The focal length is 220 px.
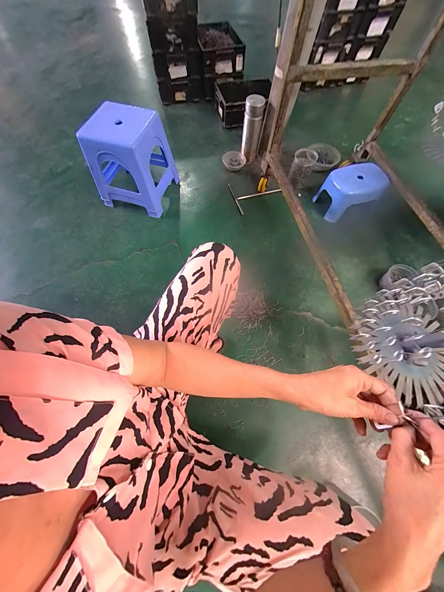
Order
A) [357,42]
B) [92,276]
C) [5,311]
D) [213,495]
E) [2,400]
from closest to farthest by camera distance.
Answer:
1. [2,400]
2. [5,311]
3. [213,495]
4. [92,276]
5. [357,42]

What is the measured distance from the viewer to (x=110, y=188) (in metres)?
0.88

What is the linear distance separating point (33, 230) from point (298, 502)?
1.21 m

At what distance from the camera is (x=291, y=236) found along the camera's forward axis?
0.93 metres

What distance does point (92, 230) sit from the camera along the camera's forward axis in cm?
88.9

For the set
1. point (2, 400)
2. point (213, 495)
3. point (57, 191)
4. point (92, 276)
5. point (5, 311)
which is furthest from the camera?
point (57, 191)

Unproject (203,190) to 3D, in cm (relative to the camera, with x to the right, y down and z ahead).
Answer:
(-9.1, -50.7, 103.8)

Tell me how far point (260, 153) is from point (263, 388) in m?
1.22

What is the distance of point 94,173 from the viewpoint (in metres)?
0.84

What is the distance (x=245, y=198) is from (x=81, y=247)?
0.74 metres

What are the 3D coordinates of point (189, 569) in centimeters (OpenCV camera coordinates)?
(-4.9, 41.7, 33.0)

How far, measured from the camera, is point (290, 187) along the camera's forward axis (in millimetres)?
830

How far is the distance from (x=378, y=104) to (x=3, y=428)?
2.37 meters

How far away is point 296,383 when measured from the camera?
279mm

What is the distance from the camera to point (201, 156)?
3.802 ft

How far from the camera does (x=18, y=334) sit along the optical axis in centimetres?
16.5

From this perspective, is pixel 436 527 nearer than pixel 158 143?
Yes

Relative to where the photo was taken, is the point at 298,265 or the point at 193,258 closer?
the point at 193,258

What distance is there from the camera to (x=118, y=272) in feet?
2.70

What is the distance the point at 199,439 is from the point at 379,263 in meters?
0.95

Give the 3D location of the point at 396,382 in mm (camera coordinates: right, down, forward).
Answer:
(305, 151, 378)

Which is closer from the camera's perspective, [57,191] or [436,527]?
[436,527]

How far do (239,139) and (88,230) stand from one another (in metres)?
0.92
